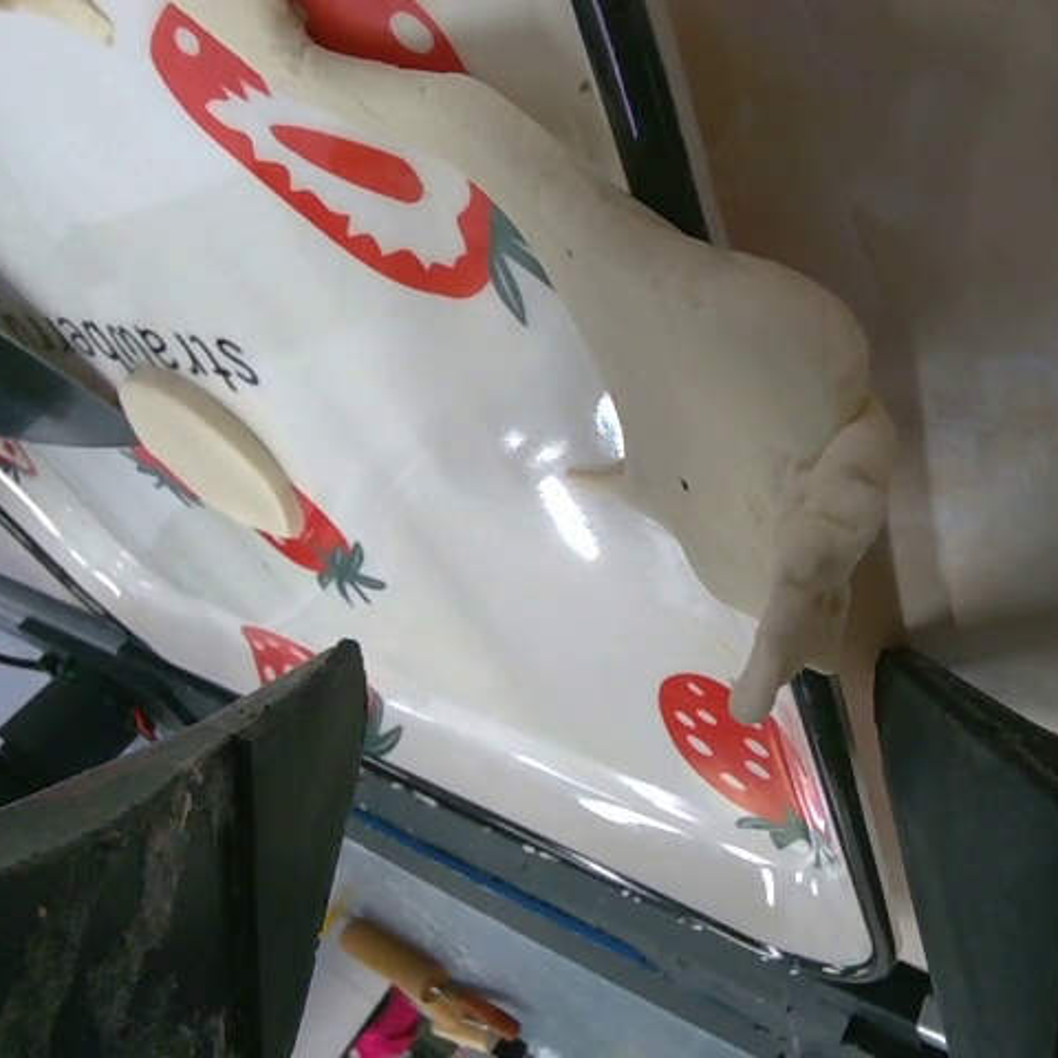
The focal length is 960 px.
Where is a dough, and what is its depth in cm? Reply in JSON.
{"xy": [188, 428], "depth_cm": 21.8}
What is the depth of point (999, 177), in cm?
8.6
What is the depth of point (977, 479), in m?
0.113
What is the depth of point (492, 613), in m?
0.211
